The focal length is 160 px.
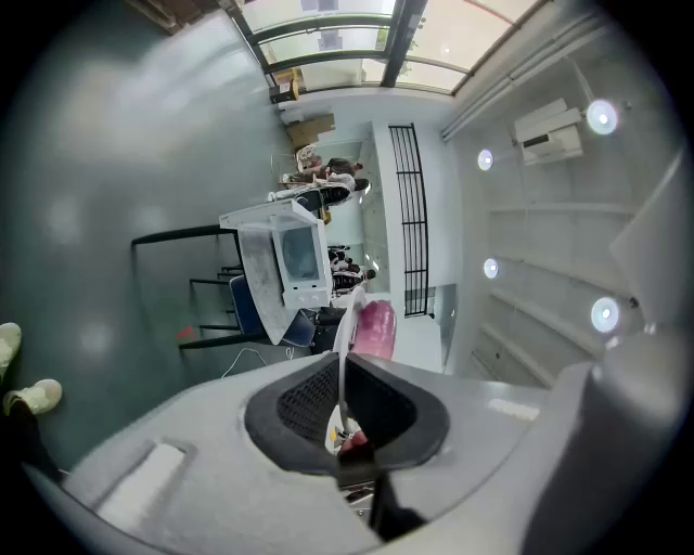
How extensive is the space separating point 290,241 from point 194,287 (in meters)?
0.866

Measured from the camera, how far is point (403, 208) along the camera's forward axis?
15.107 ft

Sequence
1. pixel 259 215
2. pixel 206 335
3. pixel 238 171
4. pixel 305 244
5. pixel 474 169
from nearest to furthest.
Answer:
pixel 259 215
pixel 305 244
pixel 206 335
pixel 238 171
pixel 474 169

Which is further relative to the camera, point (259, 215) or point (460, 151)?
point (460, 151)

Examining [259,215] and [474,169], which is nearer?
[259,215]

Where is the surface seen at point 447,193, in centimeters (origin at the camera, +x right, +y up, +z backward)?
(329.2, 268.5, -446.0)

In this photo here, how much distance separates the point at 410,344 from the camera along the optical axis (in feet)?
13.283

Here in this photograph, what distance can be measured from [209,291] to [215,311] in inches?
6.95

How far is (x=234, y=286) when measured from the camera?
88.6cm

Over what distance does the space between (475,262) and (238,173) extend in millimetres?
6526

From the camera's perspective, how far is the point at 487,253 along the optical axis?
4.524 metres

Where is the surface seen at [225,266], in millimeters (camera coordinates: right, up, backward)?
(-1113, 95, -1318)

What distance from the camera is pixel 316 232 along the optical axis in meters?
0.774

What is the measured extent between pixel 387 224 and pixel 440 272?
2.460m

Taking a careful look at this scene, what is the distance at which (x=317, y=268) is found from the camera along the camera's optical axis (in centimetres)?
86.0

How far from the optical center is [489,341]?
14.523 feet

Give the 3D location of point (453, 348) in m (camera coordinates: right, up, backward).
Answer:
(4.209, -2.808, -5.378)

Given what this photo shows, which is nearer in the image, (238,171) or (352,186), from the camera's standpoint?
(238,171)

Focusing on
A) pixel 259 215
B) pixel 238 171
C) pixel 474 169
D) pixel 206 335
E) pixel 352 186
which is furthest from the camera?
pixel 474 169

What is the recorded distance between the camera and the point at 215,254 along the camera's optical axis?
1.203 metres

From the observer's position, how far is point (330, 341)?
381.4cm

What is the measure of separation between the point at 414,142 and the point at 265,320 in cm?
614.0

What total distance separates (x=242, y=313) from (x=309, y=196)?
6.191 feet
